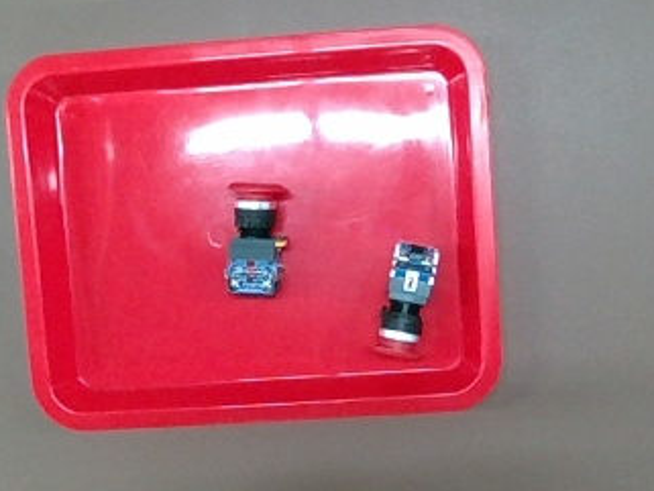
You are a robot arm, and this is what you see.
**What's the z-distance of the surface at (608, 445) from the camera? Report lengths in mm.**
559 millimetres.

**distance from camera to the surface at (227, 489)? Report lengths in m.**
0.58 metres.

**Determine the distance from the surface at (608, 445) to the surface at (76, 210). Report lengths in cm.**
42 centimetres.

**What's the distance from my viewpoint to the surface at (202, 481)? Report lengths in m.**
0.58 metres.

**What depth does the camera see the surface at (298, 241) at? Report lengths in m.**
0.57 metres.

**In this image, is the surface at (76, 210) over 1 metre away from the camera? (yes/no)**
No.

